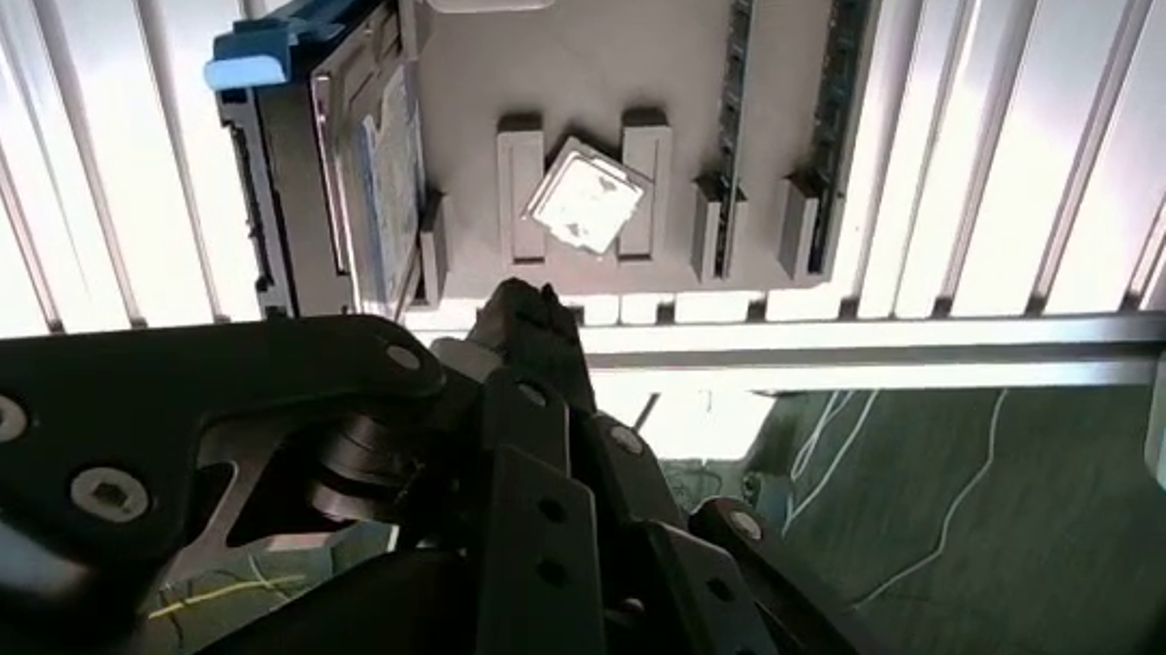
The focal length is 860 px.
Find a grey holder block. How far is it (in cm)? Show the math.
Pixel: (522, 156)
Opposite edges: (519, 119), (522, 263)
Span in the image = sqrt((522 - 519)^2 + (263 - 119)^2) = 144 px
Physical span: about 5.6 cm
Distance = focal length * physical span / span in the image = 860 * 5.6 / 144 = 33.4 cm
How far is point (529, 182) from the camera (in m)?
0.331
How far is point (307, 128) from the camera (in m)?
0.184
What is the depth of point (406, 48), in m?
0.278
